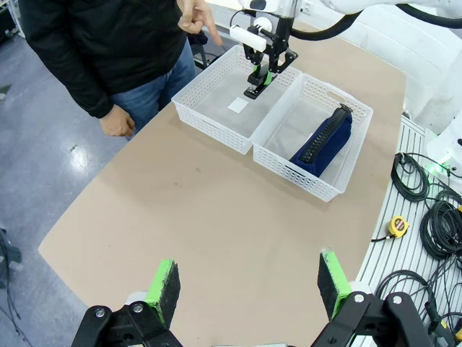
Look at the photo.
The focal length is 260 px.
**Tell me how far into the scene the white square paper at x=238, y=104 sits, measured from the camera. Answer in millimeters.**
I'd say 665 mm.

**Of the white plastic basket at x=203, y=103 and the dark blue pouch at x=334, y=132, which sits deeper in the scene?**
It would be the white plastic basket.

